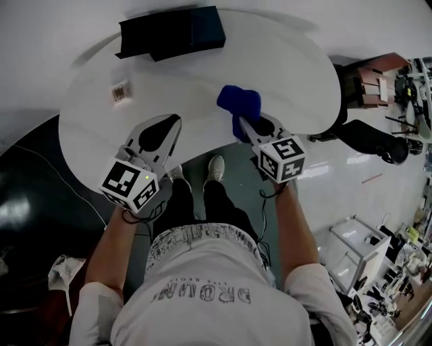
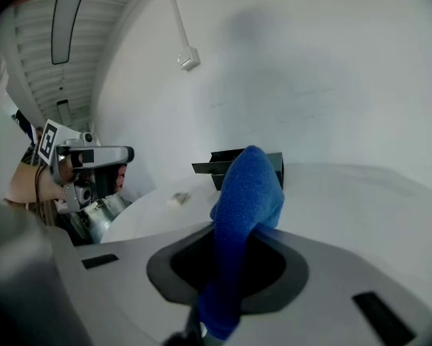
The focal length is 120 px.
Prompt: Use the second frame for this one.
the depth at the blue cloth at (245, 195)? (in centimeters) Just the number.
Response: 9.0

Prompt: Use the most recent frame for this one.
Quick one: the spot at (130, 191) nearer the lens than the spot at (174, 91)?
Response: no

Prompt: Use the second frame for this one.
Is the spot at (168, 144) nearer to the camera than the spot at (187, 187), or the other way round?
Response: spot at (187, 187)

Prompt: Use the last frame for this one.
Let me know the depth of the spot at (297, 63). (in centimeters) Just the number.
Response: 26.1

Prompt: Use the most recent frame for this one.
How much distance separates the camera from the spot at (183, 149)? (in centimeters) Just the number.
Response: 74.1

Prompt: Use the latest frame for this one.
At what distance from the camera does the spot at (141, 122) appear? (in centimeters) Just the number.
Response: 88.2

